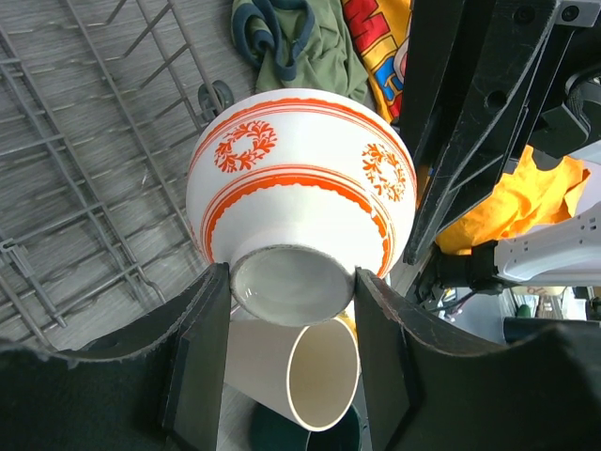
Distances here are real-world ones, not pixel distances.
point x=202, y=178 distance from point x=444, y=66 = 120mm.
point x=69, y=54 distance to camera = 300mm.
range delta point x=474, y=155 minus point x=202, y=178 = 48mm.
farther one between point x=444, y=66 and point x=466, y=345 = Point x=444, y=66.
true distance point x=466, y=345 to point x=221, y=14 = 454mm.
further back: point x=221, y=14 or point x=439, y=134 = Point x=221, y=14.
